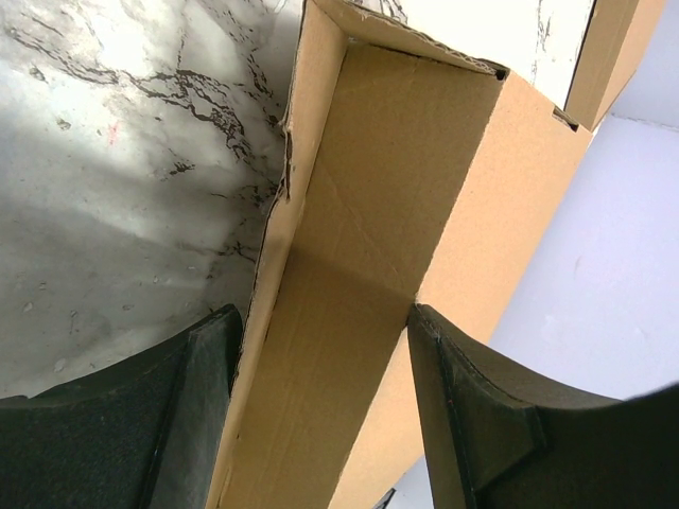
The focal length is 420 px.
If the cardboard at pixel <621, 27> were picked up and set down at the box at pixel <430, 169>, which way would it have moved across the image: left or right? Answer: Left.
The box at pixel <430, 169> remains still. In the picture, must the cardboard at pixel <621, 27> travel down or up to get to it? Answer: Down.
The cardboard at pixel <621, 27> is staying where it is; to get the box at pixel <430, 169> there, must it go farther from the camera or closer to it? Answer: Farther.
